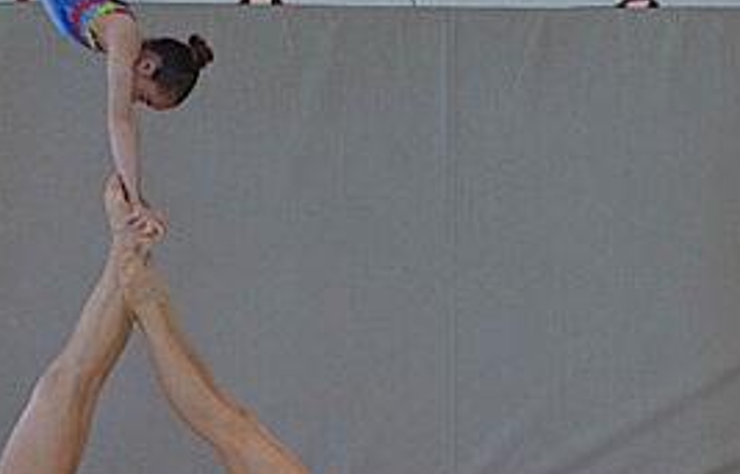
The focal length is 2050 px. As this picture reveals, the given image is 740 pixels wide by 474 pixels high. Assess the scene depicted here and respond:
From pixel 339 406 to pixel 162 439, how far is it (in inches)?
20.1

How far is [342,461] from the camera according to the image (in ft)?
19.3

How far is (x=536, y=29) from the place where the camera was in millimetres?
5979

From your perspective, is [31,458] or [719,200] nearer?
[31,458]

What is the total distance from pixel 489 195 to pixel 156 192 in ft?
3.14

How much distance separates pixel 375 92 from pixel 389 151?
0.57 feet

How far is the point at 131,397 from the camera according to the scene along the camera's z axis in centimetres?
590

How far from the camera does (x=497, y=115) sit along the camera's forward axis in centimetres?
594

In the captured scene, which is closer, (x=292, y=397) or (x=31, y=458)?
(x=31, y=458)

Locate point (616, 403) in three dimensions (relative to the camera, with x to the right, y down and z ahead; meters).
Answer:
(0.71, 0.48, 5.88)

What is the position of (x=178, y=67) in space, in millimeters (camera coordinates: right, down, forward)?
(-388, -344, 4198)

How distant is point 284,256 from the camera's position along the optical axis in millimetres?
5907

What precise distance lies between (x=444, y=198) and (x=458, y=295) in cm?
28

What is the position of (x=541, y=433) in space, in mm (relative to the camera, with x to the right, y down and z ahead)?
(493, 564, 5879)

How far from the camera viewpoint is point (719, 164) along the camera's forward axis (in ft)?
19.4

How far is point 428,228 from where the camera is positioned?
5911mm

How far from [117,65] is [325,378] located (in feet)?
6.22

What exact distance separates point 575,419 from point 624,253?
500mm

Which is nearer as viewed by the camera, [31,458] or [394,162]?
[31,458]

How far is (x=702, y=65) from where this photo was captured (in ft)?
19.5

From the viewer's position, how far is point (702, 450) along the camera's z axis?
587 centimetres
